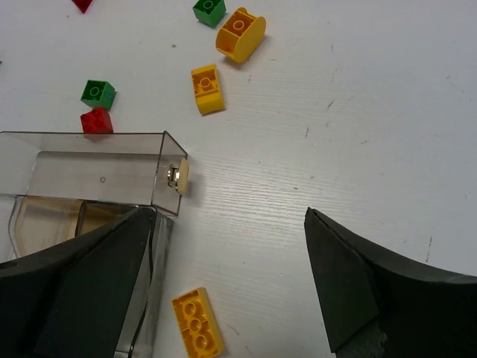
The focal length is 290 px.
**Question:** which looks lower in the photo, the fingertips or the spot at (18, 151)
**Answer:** the fingertips

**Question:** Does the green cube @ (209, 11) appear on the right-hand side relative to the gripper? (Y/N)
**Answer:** N

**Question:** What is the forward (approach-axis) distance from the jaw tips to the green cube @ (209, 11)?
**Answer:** 14 inches

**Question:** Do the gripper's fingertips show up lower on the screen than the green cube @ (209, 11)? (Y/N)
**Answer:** Y

